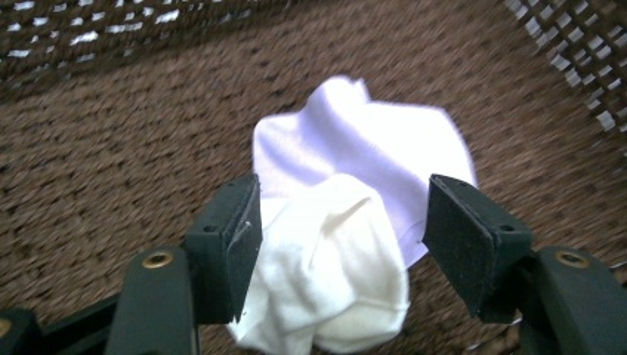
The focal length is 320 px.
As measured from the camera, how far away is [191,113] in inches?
7.50

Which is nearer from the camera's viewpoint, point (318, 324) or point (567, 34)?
point (318, 324)

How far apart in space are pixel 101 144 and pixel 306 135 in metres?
0.12

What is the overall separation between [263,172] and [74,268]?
10.6 cm

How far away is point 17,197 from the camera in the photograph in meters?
0.17

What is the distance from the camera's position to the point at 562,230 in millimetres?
191

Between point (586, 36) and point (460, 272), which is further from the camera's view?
point (586, 36)

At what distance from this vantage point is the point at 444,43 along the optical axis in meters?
0.22

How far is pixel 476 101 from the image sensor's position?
21.2 centimetres

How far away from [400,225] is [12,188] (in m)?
0.20

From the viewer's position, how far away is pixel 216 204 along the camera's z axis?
83 millimetres

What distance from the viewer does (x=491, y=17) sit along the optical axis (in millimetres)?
234

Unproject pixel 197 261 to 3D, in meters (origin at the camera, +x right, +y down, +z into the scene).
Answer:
(-0.026, 0.019, 0.071)

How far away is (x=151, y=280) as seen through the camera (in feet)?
0.20

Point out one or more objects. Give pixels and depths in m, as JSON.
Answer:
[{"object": "pale lilac cloth", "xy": [370, 139], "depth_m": 0.146}, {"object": "cream rolled sock", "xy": [326, 272], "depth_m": 0.100}]

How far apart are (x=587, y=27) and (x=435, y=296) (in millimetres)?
192

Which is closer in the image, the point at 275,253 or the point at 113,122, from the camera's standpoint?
the point at 275,253

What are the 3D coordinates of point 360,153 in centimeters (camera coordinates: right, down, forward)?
(2.1, -1.1, 14.9)
